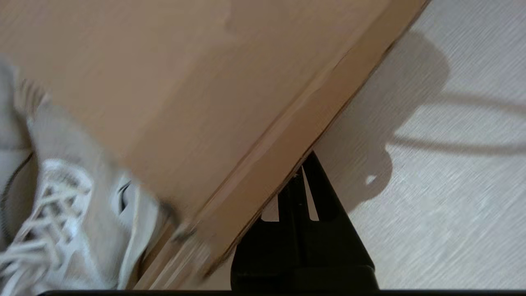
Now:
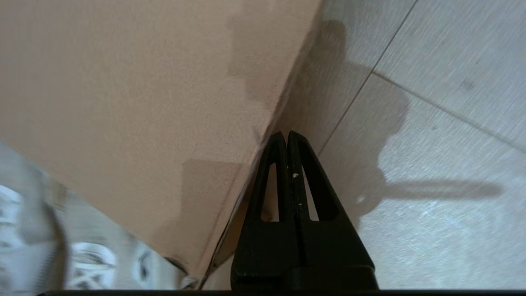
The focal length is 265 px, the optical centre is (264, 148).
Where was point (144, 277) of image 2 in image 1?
[123, 208]
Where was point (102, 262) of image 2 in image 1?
[78, 185]
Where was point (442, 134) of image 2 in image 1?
[515, 68]
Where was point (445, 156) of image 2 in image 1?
[511, 95]
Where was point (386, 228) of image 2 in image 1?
[419, 176]
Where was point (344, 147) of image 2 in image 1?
[387, 74]
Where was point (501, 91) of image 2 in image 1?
out of view
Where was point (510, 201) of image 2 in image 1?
out of view
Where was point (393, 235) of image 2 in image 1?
[425, 185]
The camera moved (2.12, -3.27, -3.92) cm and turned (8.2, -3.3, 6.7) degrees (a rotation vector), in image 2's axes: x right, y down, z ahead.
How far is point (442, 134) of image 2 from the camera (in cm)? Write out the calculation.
Same point in image 1: (515, 68)
Lens distortion: small
Without the rotation = (515, 68) rotated by (-8.2, 3.3, -6.7) degrees = (525, 75)
Shift in x = 525 − 442 = 83 px
Pixels from centre = 525 − 264 = 261 px
Depth = (focal length × move right − pixels from centre × move ahead) / shift = (265 × 2.12 − 261 × (-3.92)) / 83 = (561.8 − (-1023.12)) / 83 = 1584.92 / 83 = 19.1 cm
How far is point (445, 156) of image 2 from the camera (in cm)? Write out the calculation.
Same point in image 1: (511, 95)
Lens distortion: small
Without the rotation = (511, 95) rotated by (-8.2, 3.3, -6.7) degrees = (528, 102)
Shift in x = 528 − 445 = 83 px
Pixels from centre = 528 − 264 = 264 px
Depth = (focal length × move right − pixels from centre × move ahead) / shift = (265 × 2.12 − 264 × (-3.92)) / 83 = (561.8 − (-1034.88)) / 83 = 1596.68 / 83 = 19.2 cm
